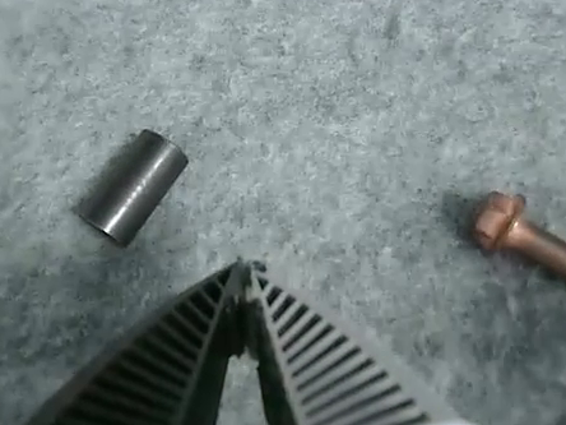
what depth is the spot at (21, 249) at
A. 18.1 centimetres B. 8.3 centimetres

A. 18.1 centimetres

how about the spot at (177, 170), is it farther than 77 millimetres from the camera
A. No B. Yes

B. Yes

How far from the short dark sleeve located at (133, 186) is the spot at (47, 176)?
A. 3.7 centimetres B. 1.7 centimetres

A. 3.7 centimetres

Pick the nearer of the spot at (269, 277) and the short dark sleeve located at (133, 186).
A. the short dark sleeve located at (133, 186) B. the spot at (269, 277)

B. the spot at (269, 277)

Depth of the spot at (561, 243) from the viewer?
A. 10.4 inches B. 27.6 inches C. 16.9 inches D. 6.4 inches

D. 6.4 inches

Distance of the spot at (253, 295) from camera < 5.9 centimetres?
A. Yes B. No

B. No

